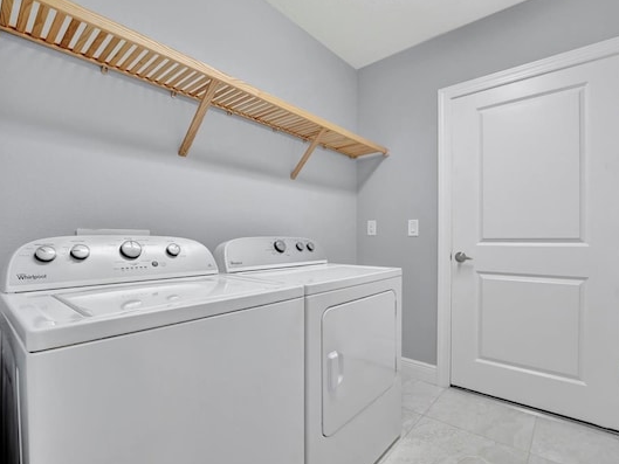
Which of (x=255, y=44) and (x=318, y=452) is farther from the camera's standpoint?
(x=255, y=44)

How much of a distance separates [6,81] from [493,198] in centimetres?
235

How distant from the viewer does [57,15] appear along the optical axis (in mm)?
1051

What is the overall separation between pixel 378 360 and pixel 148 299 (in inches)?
38.6

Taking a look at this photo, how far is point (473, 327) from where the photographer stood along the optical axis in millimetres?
2039

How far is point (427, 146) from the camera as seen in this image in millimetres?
2262

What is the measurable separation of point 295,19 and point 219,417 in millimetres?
2227

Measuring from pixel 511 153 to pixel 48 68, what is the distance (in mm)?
2282

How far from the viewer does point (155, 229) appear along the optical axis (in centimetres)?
147

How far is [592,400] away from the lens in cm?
163

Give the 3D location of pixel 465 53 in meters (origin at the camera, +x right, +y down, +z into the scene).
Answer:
(1.05, -1.20, 2.10)

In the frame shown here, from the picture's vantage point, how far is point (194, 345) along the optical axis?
775 millimetres

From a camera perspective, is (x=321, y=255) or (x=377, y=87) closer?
(x=321, y=255)

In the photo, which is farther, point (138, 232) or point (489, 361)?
point (489, 361)

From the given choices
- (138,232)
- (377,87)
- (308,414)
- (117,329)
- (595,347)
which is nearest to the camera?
(117,329)

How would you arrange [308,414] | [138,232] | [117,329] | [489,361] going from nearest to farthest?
[117,329] < [308,414] < [138,232] < [489,361]

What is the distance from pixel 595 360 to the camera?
63.9 inches

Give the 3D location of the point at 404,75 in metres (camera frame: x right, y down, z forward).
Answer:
(0.72, -1.18, 2.39)

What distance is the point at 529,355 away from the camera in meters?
1.83

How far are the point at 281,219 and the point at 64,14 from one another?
4.22 feet

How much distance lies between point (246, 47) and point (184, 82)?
1.89ft

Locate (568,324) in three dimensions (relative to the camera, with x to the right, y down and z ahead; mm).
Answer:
(1447, 517, 1715)

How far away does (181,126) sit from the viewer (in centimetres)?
157
